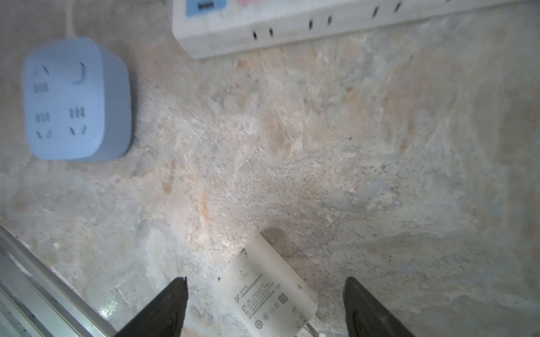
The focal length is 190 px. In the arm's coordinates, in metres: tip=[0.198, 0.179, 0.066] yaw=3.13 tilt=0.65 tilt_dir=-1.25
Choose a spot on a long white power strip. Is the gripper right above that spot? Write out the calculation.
Long white power strip: at (292, 31)
Spot straight below the gripper: (274, 266)
Offset right in the picture ≈ 0.014 m
Offset up in the picture ≈ 0.165 m
Picture right, in the arm's axes = (cos(yaw), sin(yaw)) = (cos(3.13), sin(3.13)) = (-1.000, 0.012)
Picture up, in the arm's axes = (-sin(yaw), cos(yaw)) = (-0.012, -1.000)
Move = offset right · picture right + offset up · picture up = 0.014 · (-1.000, 0.012) + 0.165 · (-0.012, -1.000) = (-0.016, -0.165) m
New position = tip + move = (0.198, 0.179) + (-0.016, -0.165) = (0.182, 0.014) m
Length of the move = √((-0.016)² + (-0.165)²) = 0.166 m
Lined up (within 0.02 m)? 0.166 ≥ 0.02, so no
